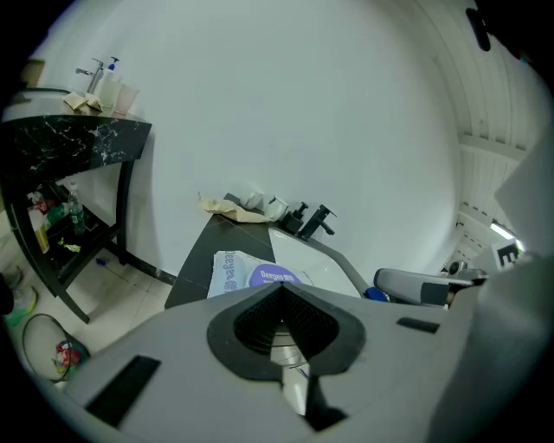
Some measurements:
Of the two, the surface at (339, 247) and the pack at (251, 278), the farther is the surface at (339, 247).
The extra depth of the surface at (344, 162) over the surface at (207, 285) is three hundred eighty-eight millimetres.
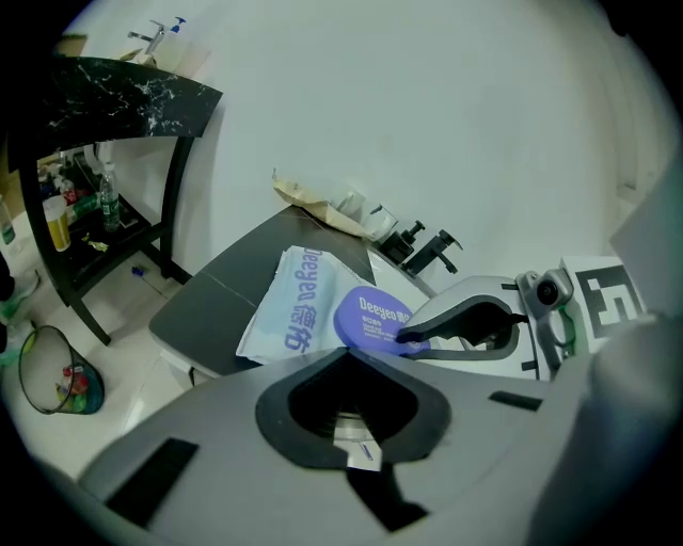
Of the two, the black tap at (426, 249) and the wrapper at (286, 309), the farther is the black tap.
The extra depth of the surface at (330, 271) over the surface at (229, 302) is fifty-one millimetres.
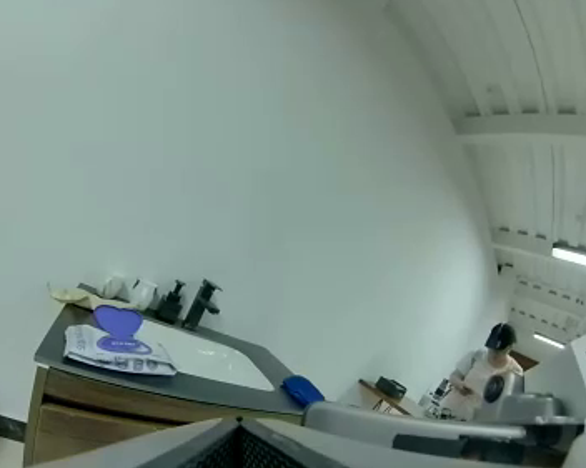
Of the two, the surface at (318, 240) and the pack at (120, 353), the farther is the surface at (318, 240).
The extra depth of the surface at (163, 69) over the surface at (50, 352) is four hundred eighty-five millimetres.
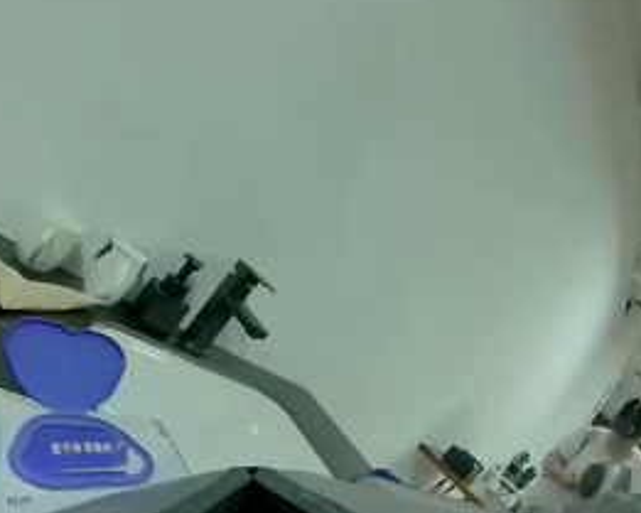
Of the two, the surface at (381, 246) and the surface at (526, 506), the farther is the surface at (526, 506).
